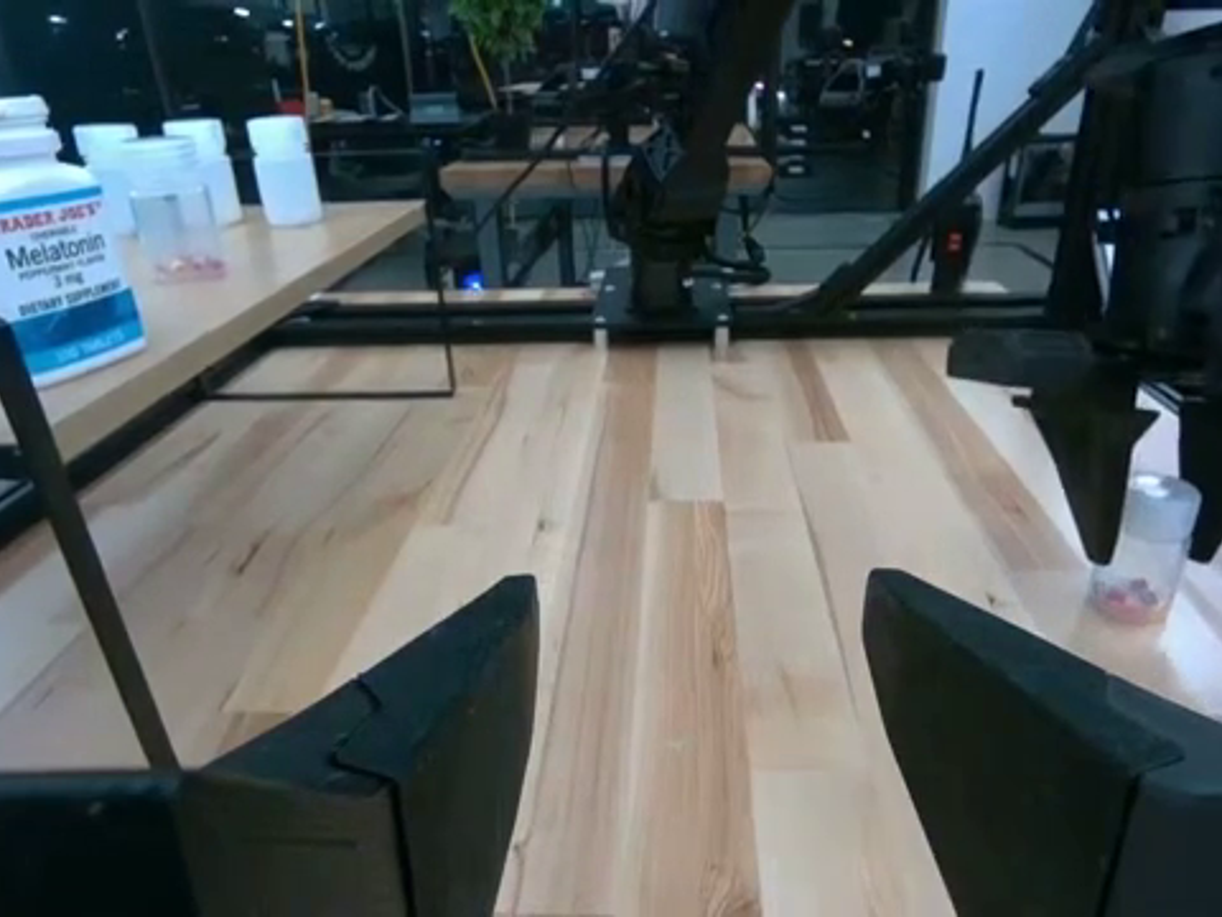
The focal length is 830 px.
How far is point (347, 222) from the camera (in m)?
0.53
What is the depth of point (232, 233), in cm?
49.8
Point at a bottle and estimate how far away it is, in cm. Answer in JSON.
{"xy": [1144, 548], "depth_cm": 35.8}
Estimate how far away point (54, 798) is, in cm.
3.6
